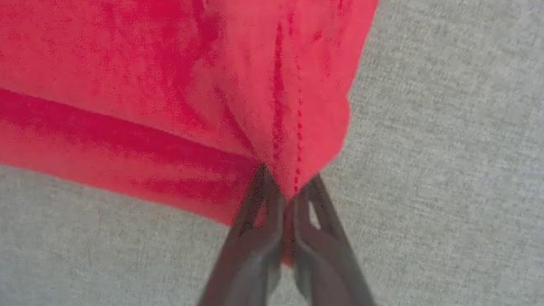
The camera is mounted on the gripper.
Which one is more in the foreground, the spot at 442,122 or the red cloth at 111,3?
the red cloth at 111,3
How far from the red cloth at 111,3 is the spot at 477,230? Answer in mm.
~139 mm
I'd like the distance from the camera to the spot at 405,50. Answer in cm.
~12.6 cm
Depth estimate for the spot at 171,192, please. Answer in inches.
~5.1 in
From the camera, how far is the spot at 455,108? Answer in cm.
~13.1 cm
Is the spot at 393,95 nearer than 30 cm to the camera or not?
yes
